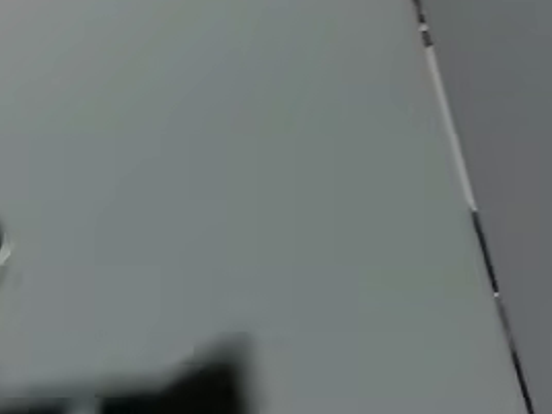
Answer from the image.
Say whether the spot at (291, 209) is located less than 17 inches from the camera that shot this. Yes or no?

No

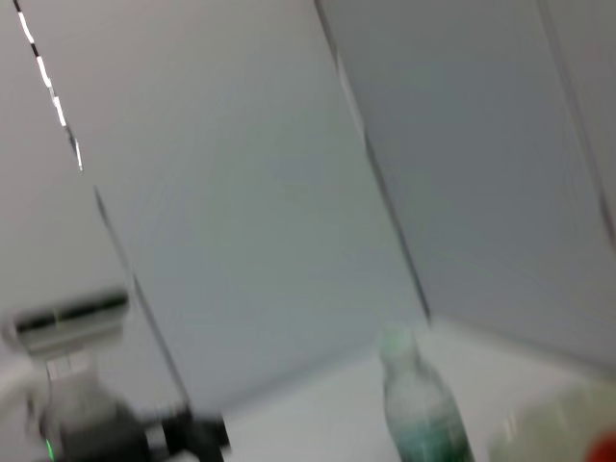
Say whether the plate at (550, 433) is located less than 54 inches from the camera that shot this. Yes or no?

Yes

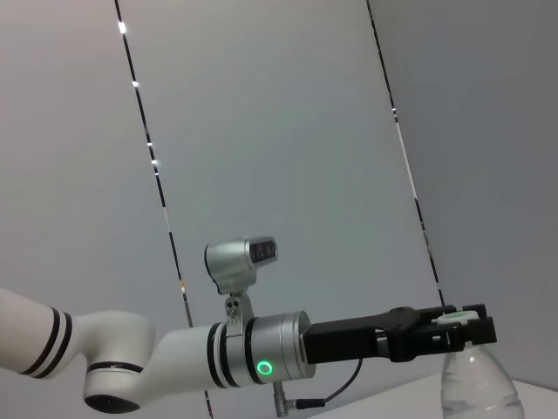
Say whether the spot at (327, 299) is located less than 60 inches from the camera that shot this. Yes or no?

Yes

